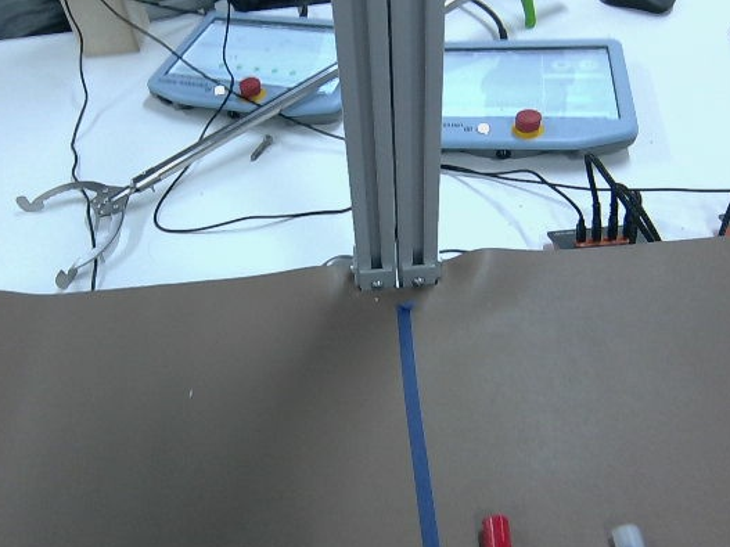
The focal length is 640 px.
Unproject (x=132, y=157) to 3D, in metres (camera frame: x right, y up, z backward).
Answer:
(-0.310, 0.155, -0.841)

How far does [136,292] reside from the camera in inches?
20.90

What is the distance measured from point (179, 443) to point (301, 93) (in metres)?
0.520

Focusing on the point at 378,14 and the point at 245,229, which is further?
the point at 245,229

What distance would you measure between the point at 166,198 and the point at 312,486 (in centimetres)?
48.2

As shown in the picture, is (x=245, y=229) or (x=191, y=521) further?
(x=245, y=229)

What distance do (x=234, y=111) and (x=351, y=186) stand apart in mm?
491

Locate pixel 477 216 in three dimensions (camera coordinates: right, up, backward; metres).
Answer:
(0.125, 0.063, -0.720)

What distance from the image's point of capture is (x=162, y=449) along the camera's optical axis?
0.433 meters

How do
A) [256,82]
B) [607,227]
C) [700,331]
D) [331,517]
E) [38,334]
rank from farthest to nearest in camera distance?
[256,82]
[607,227]
[38,334]
[700,331]
[331,517]

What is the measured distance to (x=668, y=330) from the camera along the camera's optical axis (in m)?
0.474

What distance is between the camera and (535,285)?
507 mm

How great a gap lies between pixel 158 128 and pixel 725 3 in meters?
0.858

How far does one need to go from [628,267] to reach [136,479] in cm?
40.0

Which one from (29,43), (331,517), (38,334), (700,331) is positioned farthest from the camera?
(29,43)

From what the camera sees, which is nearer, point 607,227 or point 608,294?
point 608,294

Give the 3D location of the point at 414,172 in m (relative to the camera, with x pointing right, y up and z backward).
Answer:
(0.033, 0.068, -0.432)

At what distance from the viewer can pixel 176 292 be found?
20.78 inches

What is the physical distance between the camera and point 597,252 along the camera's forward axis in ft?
1.730

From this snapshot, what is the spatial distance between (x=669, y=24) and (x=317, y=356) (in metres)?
0.805

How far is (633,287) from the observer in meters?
0.503

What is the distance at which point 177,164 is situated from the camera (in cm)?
77.1

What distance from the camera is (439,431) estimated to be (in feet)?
1.414
